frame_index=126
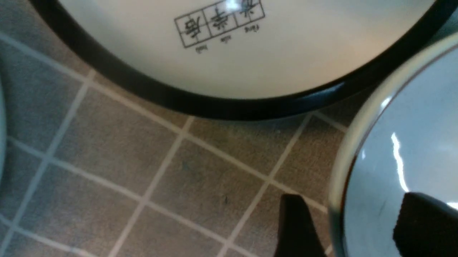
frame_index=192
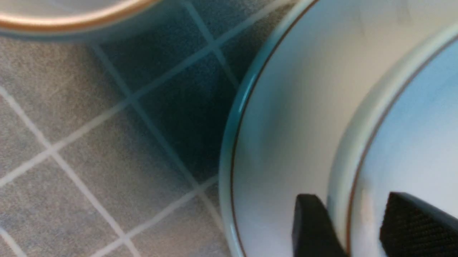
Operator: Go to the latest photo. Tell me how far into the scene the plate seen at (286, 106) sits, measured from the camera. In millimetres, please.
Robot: About 138mm from the camera.
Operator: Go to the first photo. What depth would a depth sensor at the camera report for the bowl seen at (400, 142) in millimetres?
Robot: Around 147mm.
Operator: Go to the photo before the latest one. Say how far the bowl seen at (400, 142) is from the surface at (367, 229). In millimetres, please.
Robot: About 44mm.
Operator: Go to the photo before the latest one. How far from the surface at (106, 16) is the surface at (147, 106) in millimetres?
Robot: 40mm
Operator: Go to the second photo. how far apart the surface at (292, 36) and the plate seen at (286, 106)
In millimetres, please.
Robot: approx 29mm
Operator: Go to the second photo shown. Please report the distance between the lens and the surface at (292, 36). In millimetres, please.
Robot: I'd estimate 133mm.
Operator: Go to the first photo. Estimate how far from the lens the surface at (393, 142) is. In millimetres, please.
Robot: 147mm, roughly.
